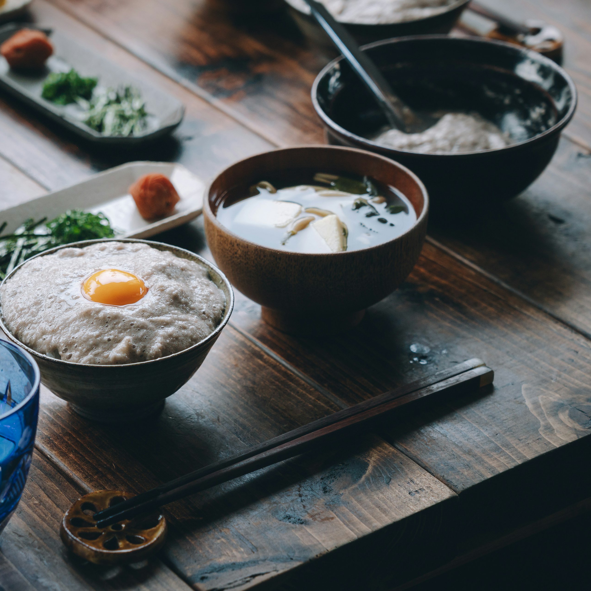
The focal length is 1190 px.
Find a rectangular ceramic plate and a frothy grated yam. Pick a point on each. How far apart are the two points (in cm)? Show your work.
Rectangular ceramic plate: pixel (79, 199), depth ≈ 76.1 cm
Frothy grated yam: pixel (110, 326), depth ≈ 54.5 cm
Offset across the image ≈ 8.1 cm
Depth offset = 76.1 - 54.5 = 21.6 cm
Distance = √(offset across the image² + depth offset²) = √(8.1² + 21.6²) = 23.1 cm
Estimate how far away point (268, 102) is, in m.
0.90
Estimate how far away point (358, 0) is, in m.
0.92
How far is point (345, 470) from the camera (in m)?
0.56
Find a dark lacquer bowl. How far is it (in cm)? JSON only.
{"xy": [457, 88], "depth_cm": 80.5}
